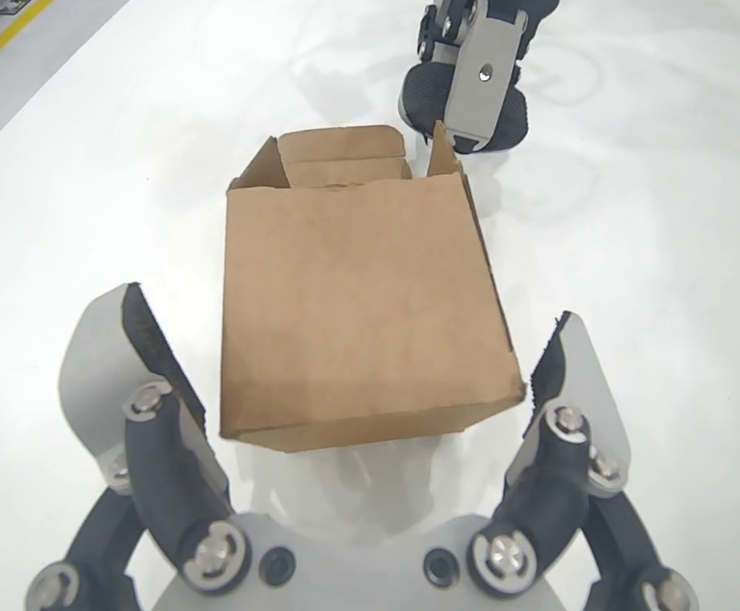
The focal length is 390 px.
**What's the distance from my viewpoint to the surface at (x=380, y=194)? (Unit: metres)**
around 0.129 m

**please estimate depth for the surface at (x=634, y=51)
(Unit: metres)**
around 0.291 m

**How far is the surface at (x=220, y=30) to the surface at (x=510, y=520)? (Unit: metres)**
around 0.372 m

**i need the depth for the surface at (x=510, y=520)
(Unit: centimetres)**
around 6.5 cm

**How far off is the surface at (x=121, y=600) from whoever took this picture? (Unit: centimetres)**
around 6.7 cm

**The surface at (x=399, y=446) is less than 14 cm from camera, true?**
no

